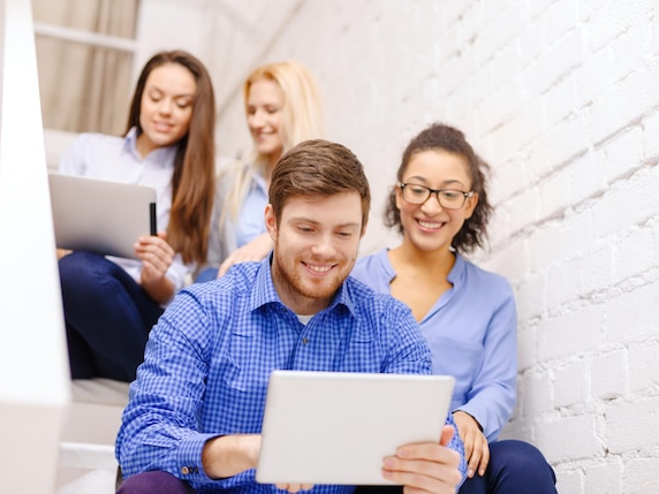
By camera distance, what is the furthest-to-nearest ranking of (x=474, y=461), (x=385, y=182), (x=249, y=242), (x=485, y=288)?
(x=385, y=182)
(x=249, y=242)
(x=485, y=288)
(x=474, y=461)

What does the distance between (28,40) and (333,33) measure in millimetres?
1810

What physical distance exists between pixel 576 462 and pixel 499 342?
0.27m

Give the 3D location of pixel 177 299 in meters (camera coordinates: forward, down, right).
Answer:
(1.48, 0.08, -0.24)

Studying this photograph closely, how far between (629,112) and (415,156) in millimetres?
457

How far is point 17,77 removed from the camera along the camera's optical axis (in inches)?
56.8

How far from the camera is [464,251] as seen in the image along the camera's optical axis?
6.89 feet

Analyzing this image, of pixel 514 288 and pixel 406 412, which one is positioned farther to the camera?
pixel 514 288

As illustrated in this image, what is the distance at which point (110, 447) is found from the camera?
1.80 m

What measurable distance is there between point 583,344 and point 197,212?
3.36ft

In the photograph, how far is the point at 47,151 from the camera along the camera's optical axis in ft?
12.0

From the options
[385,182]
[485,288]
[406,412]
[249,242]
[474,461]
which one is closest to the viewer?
[406,412]

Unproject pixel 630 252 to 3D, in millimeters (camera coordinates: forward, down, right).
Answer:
(1650, 10, 532)

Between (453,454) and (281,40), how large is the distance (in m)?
2.94

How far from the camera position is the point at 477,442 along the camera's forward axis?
62.7 inches

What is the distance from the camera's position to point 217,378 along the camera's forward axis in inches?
56.4

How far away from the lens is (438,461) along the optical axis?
118 cm

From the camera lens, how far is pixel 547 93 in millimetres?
1969

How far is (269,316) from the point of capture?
1486mm

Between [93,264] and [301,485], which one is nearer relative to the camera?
[301,485]

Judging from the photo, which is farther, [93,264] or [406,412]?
[93,264]

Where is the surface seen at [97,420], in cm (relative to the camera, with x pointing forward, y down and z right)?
(201, 38, -50)

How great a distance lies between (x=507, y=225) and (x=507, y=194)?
7 cm
